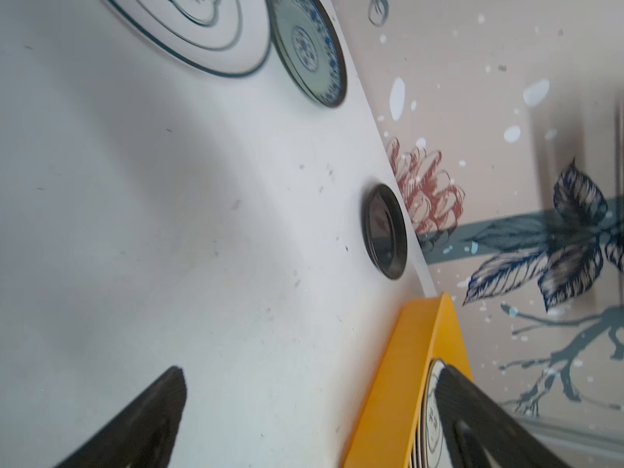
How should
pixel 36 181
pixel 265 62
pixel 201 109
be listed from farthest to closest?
pixel 265 62, pixel 201 109, pixel 36 181

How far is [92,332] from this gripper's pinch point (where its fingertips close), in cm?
12.5

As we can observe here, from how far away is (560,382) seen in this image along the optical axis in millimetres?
683

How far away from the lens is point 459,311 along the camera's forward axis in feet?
2.285

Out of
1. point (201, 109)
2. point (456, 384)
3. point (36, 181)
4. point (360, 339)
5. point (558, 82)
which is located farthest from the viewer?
point (558, 82)

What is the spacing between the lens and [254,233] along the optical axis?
23.6 cm

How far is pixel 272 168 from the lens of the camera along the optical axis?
0.264 m

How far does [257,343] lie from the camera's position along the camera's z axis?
0.731ft

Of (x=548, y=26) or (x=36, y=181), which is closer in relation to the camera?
(x=36, y=181)

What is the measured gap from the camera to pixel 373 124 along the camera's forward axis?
49.3 cm

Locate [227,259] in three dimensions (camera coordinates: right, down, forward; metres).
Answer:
(-0.068, 0.019, 0.211)

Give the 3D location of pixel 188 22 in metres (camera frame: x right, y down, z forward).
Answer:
(-0.100, -0.159, 0.207)

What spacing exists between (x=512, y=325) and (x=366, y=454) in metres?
0.579

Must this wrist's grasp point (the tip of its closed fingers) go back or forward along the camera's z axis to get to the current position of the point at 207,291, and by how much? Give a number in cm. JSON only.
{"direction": "forward", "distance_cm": 9.8}

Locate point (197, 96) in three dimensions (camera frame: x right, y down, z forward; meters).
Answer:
(-0.091, -0.103, 0.208)

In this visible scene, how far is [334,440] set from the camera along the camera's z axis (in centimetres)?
28.1

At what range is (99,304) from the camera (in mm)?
144

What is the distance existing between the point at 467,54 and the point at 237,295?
474 millimetres

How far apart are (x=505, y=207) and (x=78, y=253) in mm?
627

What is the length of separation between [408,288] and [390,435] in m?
0.285

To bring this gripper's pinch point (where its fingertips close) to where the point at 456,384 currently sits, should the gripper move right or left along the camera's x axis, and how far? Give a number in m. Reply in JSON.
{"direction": "right", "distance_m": 0.047}

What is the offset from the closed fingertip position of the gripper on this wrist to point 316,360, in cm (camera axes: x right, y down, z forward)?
(0.6, 7.5, 18.2)

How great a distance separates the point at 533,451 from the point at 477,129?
1.677 feet

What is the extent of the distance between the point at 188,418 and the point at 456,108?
21.13 inches

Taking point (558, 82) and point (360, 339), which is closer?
point (360, 339)

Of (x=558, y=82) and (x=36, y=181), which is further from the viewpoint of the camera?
(x=558, y=82)

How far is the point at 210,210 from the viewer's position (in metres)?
0.204
